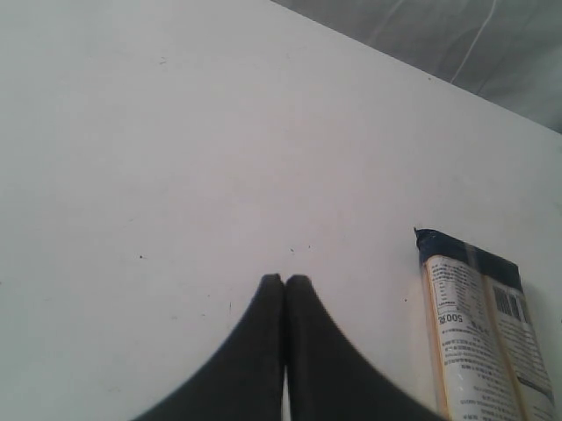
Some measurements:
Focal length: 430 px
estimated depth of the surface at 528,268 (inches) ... 15.2
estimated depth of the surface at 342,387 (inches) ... 2.6
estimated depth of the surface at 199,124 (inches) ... 15.5
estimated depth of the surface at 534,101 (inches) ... 28.1
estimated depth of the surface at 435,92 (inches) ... 24.3
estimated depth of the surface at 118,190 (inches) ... 12.1
